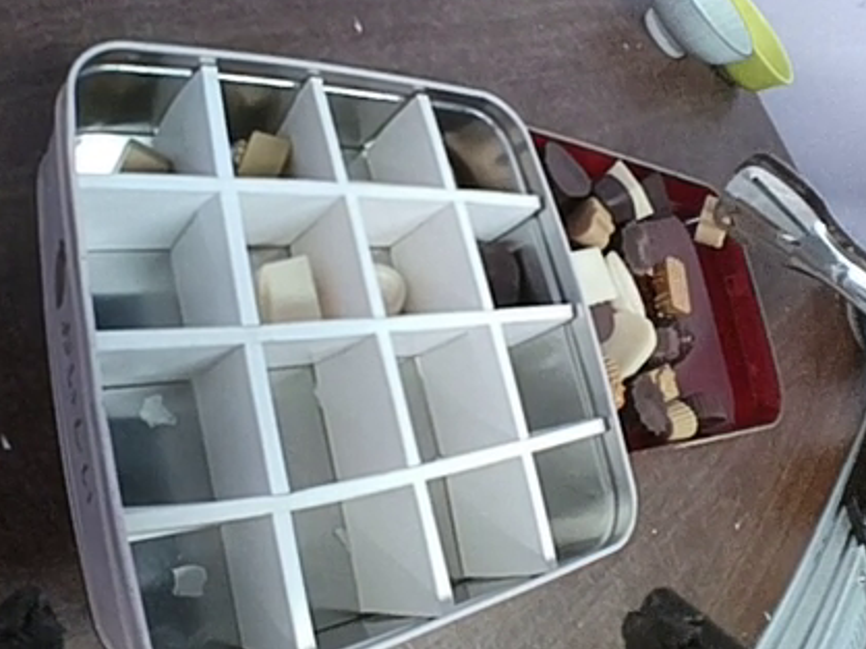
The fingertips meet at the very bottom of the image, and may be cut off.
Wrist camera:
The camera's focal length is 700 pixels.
How far is it, along the gripper's heading, from the fingertips to the red tray @ (x=738, y=312) in inches? Number only.
=> 12.2
Give the horizontal offset in the image from the fingertips to the red tray @ (x=738, y=312). (Unit: inches) Number only. Use signs: + is left.
=> -10.5
Please report the left/right offset of the white fragment @ (x=158, y=415) from the gripper. (Unit: inches) Number only. Positive means left.
=> 2.3
